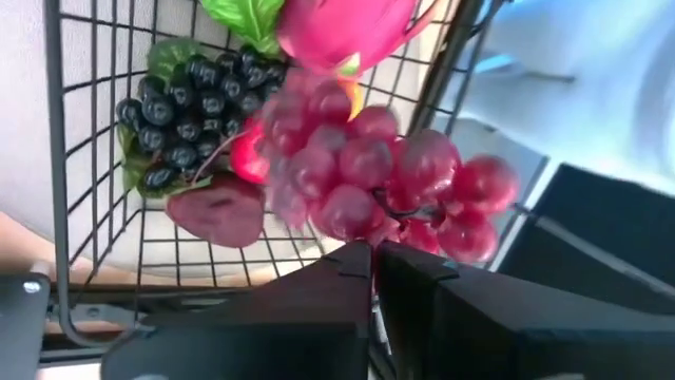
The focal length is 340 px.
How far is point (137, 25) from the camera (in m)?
0.240
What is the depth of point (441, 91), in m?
0.380
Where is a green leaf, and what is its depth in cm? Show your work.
Position in the image: (170, 53)
Edge pixels: (159, 42), (177, 63)
Span in the image = √((177 - 159)² + (63 - 42)²) = 28 px
Physical span ≈ 2.1 cm
Depth = focal length · physical span / span in the image = 340 · 2.1 / 28 = 25.5 cm
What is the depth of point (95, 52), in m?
0.227
